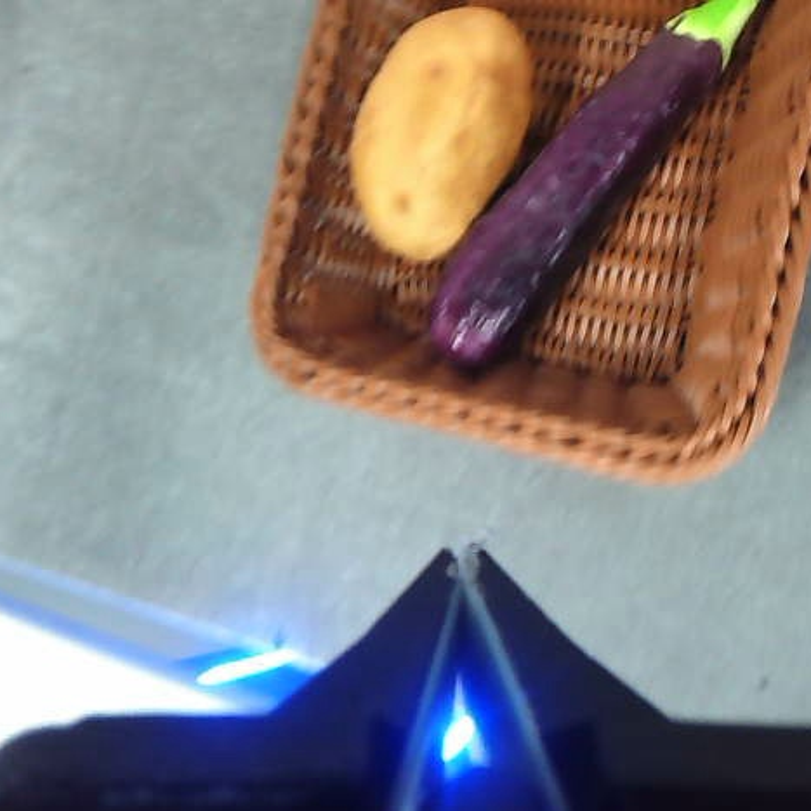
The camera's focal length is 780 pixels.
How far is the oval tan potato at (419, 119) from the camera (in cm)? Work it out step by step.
Actual size ≈ 6.0 cm
Endpoints: (365, 92), (513, 166)
Size in the image = √((513 − 365)² + (166 − 92)²) = 165 px
Depth = focal length × actual size / size in the image = 780 × 6.0 / 165 = 28.4 cm
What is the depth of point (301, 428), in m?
0.362
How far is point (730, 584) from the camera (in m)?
0.308
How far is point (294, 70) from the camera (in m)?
0.372
